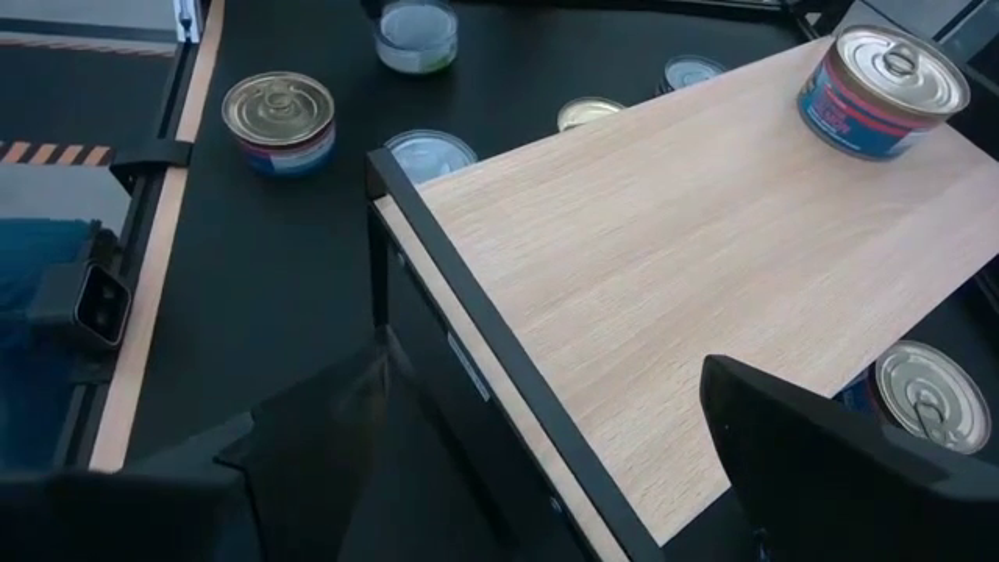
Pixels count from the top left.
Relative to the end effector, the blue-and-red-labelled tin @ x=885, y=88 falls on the right.
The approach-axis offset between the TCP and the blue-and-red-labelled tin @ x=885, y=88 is 23.2 cm.
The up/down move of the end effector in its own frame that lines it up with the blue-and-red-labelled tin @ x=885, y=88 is 6.1 cm up.
